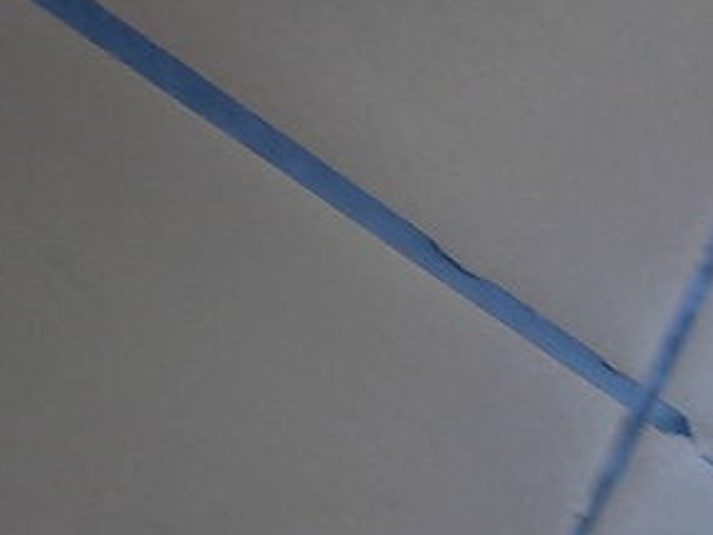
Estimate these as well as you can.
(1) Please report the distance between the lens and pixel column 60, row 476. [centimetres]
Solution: 31.2
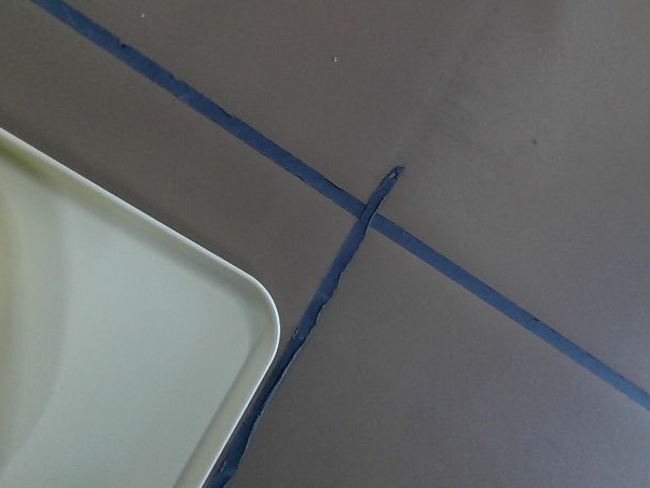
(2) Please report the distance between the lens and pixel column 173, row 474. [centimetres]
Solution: 25.7
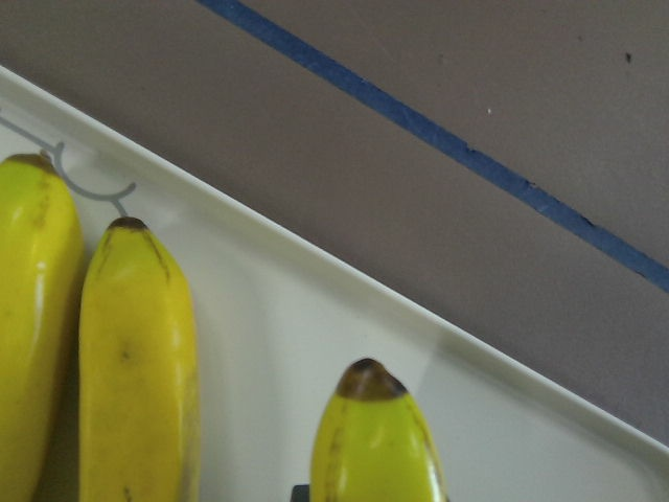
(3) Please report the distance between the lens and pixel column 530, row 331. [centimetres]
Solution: 20.4
